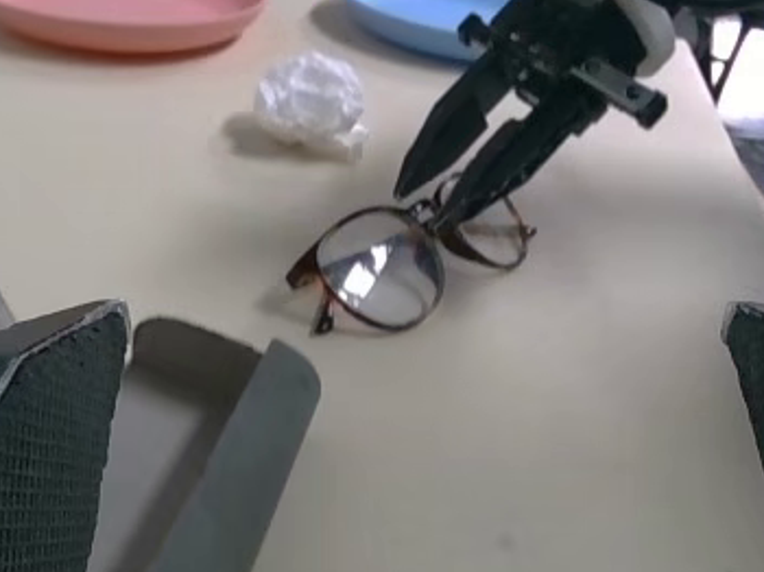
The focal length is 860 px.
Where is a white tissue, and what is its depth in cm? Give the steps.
Pixel: (311, 99)
Edge pixels: (257, 88), (364, 112)
Size in the image = sqrt((364 - 257)^2 + (112 - 88)^2) = 110 px
Physical size ≈ 5.5 cm
Depth = focal length * physical size / size in the image = 860 * 5.5 / 110 = 43.0 cm
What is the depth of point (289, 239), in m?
0.352
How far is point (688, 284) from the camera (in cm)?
36.1
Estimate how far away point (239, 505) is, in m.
0.201
